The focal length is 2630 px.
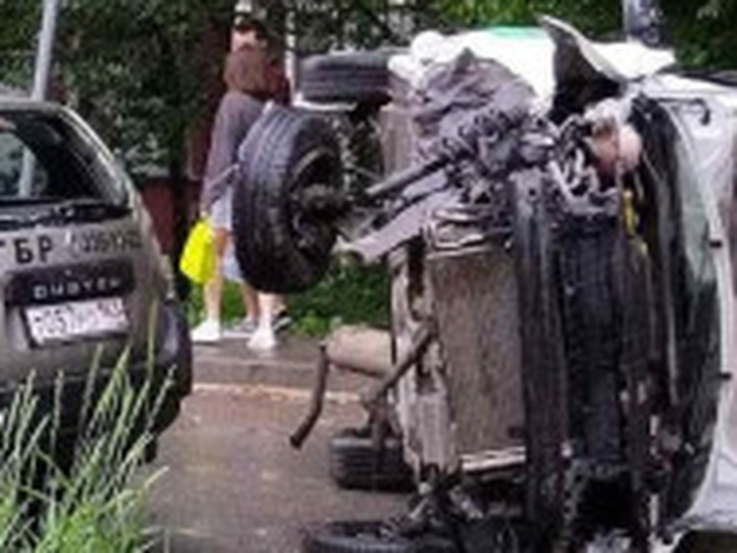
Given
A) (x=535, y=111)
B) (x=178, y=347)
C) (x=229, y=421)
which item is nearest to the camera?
(x=535, y=111)

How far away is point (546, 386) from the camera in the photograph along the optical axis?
7901 mm

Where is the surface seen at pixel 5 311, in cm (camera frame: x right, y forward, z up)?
(-120, 872, -12)

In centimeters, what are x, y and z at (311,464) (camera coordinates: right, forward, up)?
(-25, 1160, -82)

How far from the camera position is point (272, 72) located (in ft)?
51.3

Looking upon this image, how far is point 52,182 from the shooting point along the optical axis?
9.35 metres

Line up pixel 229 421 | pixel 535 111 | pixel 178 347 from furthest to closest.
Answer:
pixel 229 421 > pixel 178 347 > pixel 535 111

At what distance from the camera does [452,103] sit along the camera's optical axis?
8.36 meters

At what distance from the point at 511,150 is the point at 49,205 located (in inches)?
75.8

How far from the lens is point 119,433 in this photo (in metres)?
5.56

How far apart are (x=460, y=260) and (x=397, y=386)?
0.83 metres

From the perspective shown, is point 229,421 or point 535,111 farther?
point 229,421

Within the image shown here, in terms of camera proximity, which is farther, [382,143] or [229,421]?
[229,421]

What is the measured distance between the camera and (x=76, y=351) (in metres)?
9.01

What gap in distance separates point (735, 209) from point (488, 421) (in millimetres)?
1074

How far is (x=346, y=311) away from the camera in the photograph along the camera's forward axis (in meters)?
18.0

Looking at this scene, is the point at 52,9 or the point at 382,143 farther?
the point at 52,9

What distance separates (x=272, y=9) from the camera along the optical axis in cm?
2180

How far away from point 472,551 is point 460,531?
8 centimetres

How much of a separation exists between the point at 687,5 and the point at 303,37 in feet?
22.2

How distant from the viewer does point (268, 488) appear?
11009mm

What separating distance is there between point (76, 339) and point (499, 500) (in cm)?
160

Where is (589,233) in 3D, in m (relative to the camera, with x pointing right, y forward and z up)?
(0.65, 7.87, 0.13)
